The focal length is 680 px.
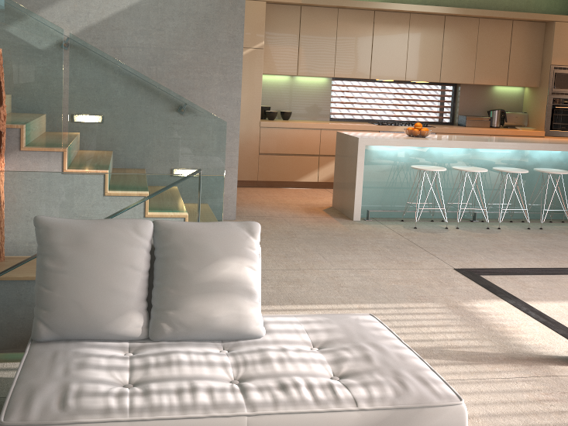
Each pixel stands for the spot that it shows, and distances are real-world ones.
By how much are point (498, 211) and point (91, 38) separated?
4.80 meters

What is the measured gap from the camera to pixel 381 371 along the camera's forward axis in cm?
268

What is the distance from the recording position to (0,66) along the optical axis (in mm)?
4917

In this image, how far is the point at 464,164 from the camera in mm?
7782

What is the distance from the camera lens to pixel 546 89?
9.94m

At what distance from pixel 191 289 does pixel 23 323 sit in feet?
3.74

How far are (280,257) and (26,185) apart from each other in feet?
9.17

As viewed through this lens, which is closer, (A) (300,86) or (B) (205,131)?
(B) (205,131)

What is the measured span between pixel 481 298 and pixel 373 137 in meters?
2.83

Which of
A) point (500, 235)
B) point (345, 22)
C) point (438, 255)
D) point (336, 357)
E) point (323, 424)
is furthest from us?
point (345, 22)

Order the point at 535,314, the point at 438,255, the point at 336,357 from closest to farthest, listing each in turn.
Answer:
the point at 336,357
the point at 535,314
the point at 438,255

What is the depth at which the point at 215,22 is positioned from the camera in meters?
6.70

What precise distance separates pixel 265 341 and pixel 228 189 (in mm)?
4238

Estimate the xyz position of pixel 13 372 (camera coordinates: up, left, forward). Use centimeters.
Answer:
(-78, 132, 338)

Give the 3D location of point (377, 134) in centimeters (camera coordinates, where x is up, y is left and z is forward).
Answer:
(91, -108, 786)

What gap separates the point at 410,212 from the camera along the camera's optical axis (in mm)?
7755

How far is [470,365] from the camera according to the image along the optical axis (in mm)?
3812

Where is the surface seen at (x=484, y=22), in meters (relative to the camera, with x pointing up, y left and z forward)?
(2.73, -2.87, 9.71)

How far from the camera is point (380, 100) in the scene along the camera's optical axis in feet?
33.4

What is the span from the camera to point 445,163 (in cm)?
773

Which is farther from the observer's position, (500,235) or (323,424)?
(500,235)

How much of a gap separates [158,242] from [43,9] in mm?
4369

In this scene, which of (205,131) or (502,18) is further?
(502,18)
